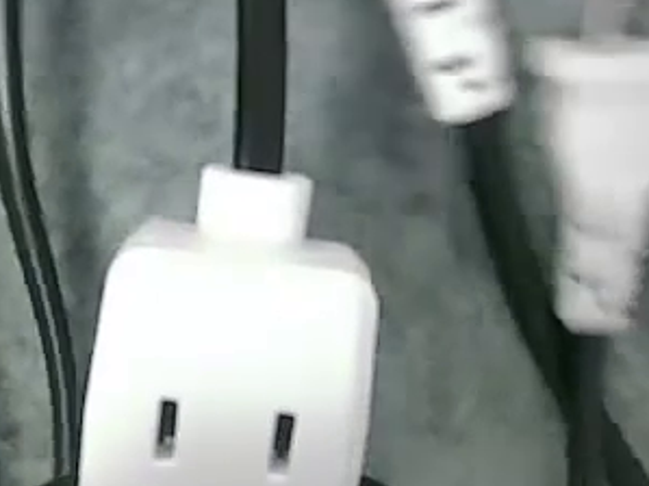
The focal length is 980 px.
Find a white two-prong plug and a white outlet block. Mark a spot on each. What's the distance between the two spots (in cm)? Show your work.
White two-prong plug: at (624, 113), depth ≈ 13.0 cm
White outlet block: at (220, 484), depth ≈ 11.3 cm
Difference in the image plane ≈ 7.0 cm
Depth difference = 13.0 − 11.3 = 1.7 cm
Total distance = √(difference in the image plane² + depth difference²) = √(7.0² + 1.7²) = 7.2 cm
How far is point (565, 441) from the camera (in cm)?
15.7
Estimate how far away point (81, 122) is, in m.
0.143
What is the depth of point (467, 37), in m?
0.127
